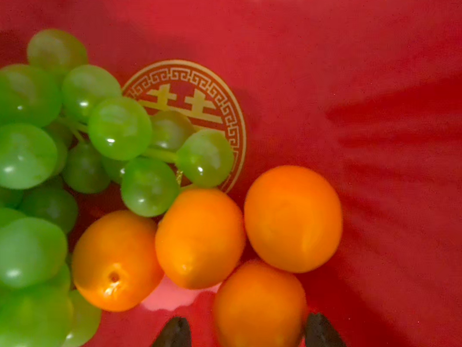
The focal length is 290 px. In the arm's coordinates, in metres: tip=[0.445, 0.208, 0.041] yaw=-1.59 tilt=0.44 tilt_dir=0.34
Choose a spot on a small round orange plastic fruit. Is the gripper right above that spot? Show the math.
Small round orange plastic fruit: pixel (259, 312)
Spot straight below the gripper: (242, 330)
Error right in the picture ≈ 0.006 m
Error up in the picture ≈ 0.007 m
Picture right, in the arm's axes = (cos(yaw), sin(yaw)) = (cos(-1.59), sin(-1.59)) = (-0.019, -1.000)
Picture up, in the arm's axes = (-sin(yaw), cos(yaw)) = (1.000, -0.019)
Move = error right · picture right + error up · picture up = 0.006 · (-0.019, -1.000) + 0.007 · (1.000, -0.019) = (0.007, -0.006) m
Target = tip + move = (0.445, 0.208) + (0.007, -0.006) = (0.452, 0.202) m
Length of the move = √(0.007² + (-0.006)²) = 0.009 m
Lined up (within 0.02 m)? 0.009 < 0.02, so yes
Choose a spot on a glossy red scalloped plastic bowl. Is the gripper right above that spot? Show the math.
Glossy red scalloped plastic bowl: pixel (435, 52)
Spot straight below the gripper: (242, 330)
Error right in the picture ≈ 0.053 m
Error up in the picture ≈ 0.079 m
Picture right, in the arm's axes = (cos(yaw), sin(yaw)) = (cos(-1.59), sin(-1.59)) = (-0.019, -1.000)
Picture up, in the arm's axes = (-sin(yaw), cos(yaw)) = (1.000, -0.019)
Move = error right · picture right + error up · picture up = 0.053 · (-0.019, -1.000) + 0.079 · (1.000, -0.019) = (0.078, -0.055) m
Target = tip + move = (0.445, 0.208) + (0.078, -0.055) = (0.523, 0.153) m
Length of the move = √(0.078² + (-0.055)²) = 0.095 m
Lined up (within 0.02 m)? 0.095 ≥ 0.02, so no
